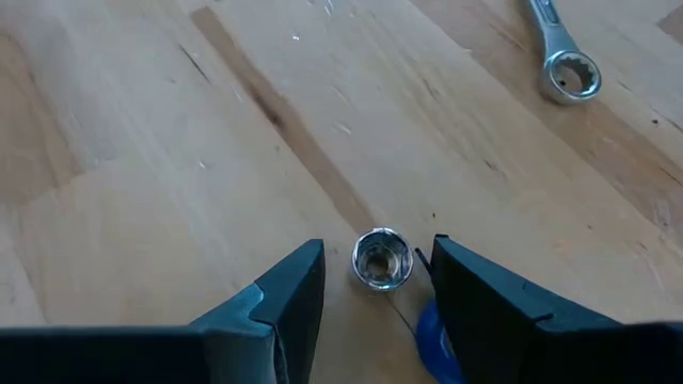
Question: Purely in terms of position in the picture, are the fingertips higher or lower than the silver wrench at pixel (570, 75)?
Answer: Lower

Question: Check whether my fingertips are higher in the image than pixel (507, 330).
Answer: Yes

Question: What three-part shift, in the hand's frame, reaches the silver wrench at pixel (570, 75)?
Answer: Right by 0.081 meters / up by 0.052 meters / forward by 0.054 meters

